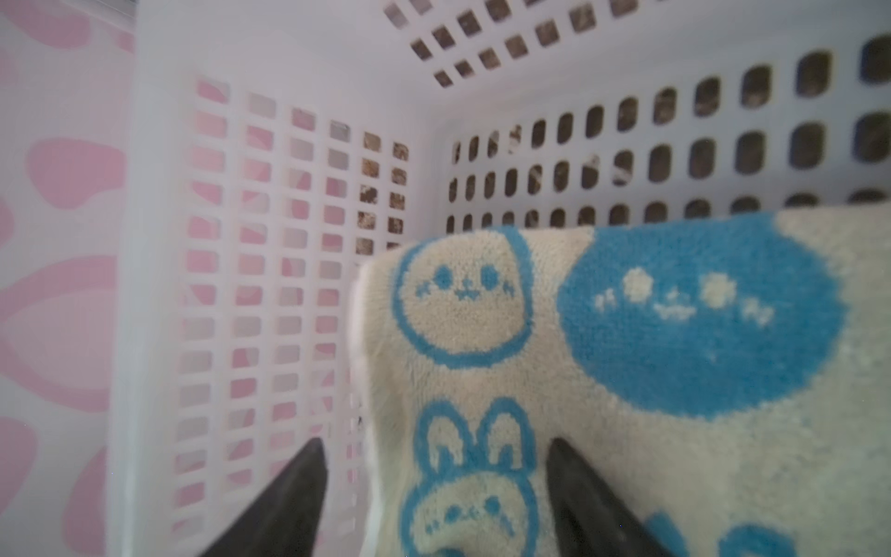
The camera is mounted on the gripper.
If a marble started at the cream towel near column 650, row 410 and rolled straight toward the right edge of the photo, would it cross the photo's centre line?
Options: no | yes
no

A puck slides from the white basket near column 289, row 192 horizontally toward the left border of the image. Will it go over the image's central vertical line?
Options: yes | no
no

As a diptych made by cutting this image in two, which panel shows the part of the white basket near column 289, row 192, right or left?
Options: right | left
left

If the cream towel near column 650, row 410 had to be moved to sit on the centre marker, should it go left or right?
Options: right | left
left

